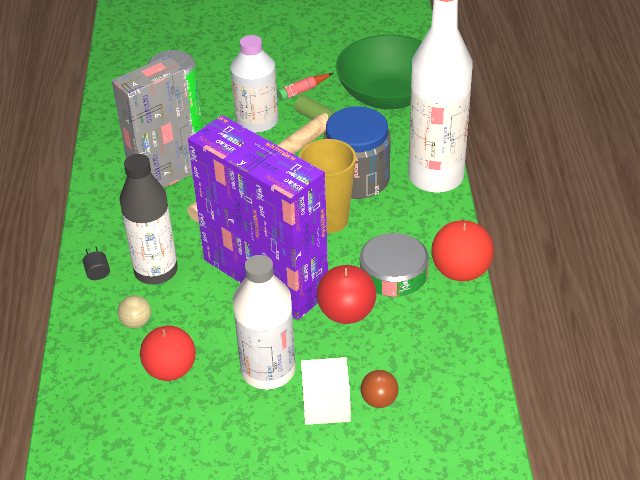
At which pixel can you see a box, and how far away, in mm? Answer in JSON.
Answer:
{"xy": [156, 118], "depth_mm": 1522}

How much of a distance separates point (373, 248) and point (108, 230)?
356 millimetres

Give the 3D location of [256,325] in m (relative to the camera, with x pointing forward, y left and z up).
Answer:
(1.273, 0.069, -0.092)

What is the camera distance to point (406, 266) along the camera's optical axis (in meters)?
1.435

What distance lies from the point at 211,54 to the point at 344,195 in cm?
45.5

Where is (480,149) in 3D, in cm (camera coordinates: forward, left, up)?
(290.7, -39.7, 22.4)

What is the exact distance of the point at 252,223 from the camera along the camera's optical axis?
1368 millimetres

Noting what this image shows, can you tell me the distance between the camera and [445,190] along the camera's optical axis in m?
1.581

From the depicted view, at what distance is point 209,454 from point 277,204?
0.934 ft

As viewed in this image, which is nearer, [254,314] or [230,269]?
[254,314]

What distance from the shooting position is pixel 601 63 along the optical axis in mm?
3149

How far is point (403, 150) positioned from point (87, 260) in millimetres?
468

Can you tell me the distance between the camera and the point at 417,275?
1.429m

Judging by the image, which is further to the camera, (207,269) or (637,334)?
(637,334)

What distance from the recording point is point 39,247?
270.0 cm

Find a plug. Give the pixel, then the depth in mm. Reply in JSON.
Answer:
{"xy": [96, 265], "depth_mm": 1464}

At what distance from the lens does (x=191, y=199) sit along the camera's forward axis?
5.201 feet

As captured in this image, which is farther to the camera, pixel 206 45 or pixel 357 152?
pixel 206 45

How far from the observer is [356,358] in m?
1.378
